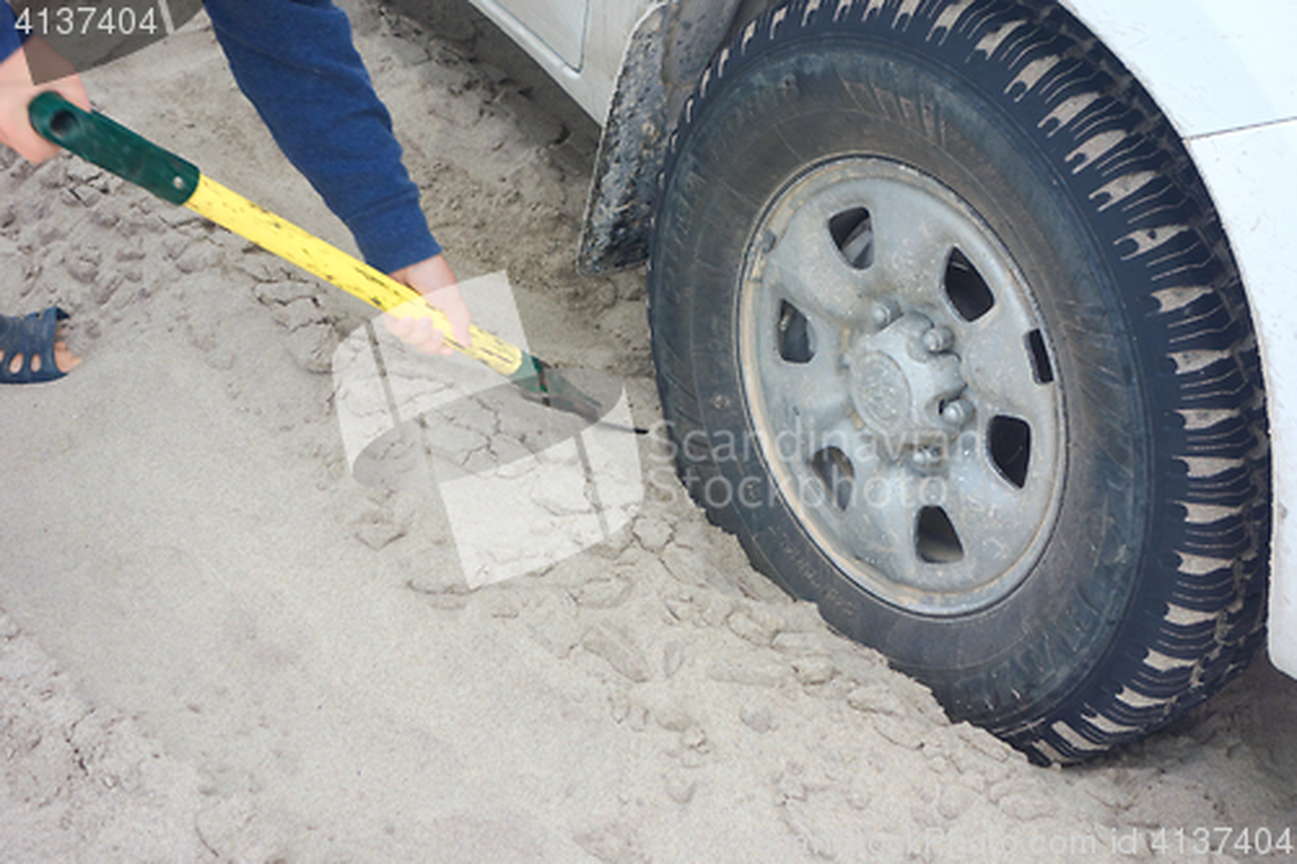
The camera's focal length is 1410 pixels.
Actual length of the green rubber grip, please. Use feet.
0.5
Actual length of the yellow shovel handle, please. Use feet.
1.2
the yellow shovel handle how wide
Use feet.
0.1
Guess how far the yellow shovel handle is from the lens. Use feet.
4.4
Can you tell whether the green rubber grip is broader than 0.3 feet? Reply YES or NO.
NO.
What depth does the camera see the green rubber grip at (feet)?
4.0
